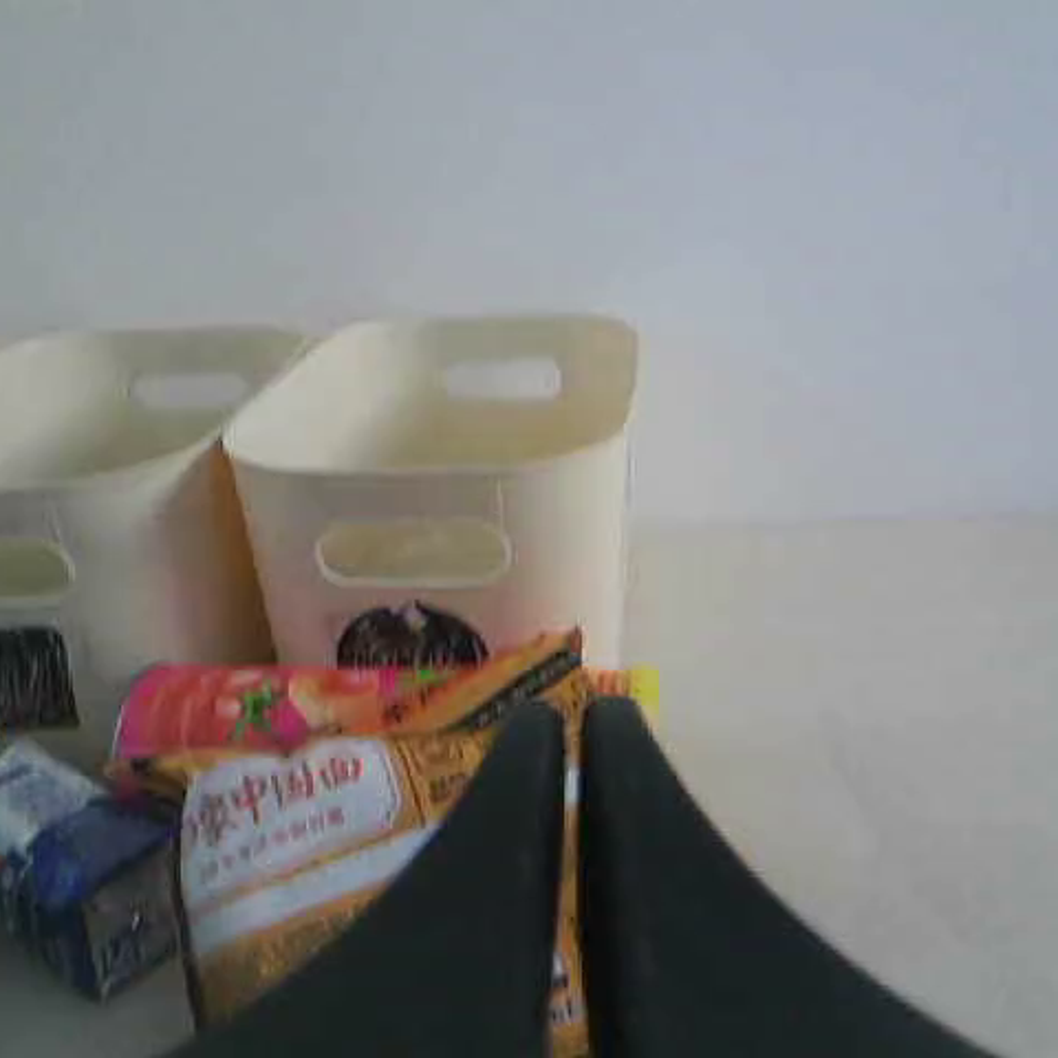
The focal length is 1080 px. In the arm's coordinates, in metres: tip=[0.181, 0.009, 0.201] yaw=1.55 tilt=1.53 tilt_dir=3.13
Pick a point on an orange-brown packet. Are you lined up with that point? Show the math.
Orange-brown packet: pixel (325, 851)
Going straight down, the gripper lands: below the image
Gap right in the image ≈ -0.085 m
Gap up in the image ≈ 0.162 m
Image right, in the arm's axes = (cos(yaw), sin(yaw)) = (cos(1.55), sin(1.55)) = (0.021, 1.000)
Image up, in the arm's axes = (-sin(yaw), cos(yaw)) = (-1.000, 0.021)
Move = gap right × image right + gap up × image up = -0.085 × (0.021, 1.000) + 0.162 × (-1.000, 0.021) = (-0.164, -0.082) m
Target = tip + move = (0.181, 0.009) + (-0.164, -0.082) = (0.017, -0.073) m
Distance to move = √((-0.164)² + (-0.082)²) = 0.183 m
Lined up (within 0.02 m)? 0.183 ≥ 0.02, so no
